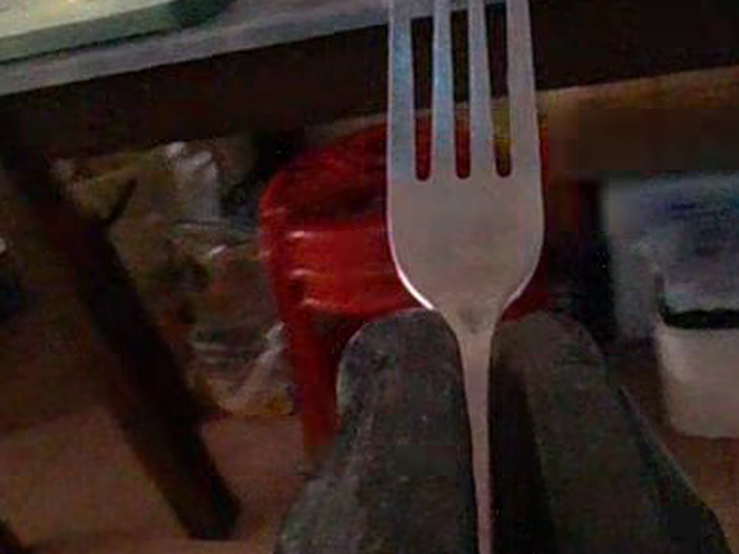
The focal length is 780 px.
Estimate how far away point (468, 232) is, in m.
0.11
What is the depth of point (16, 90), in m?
0.64
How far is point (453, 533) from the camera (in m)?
0.06
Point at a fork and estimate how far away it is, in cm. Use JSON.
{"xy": [464, 235], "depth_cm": 11.1}
